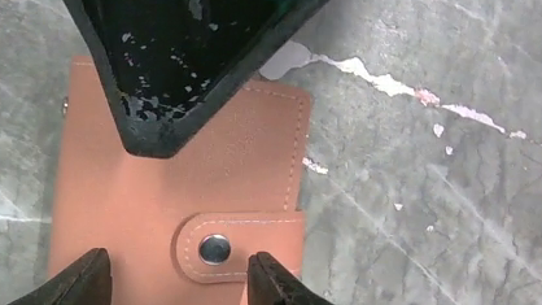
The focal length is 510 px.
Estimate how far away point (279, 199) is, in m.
0.160
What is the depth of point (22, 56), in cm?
16.8
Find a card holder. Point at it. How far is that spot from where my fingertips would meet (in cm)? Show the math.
Where the fingertips would meet: at (187, 255), depth ≈ 14.9 cm
Card holder: at (180, 221), depth ≈ 15.6 cm
Forward = object depth - fingertip depth = 15.6 - 14.9 = 0.7 cm
Right of the fingertips ≈ -0.2 cm
Down from the fingertips ≈ -1.0 cm
Total distance = √(forward² + right² + down²) = √(0.7² + (-0.2)² + (-1.0)²) = 1.2 cm
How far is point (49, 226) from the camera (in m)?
0.174
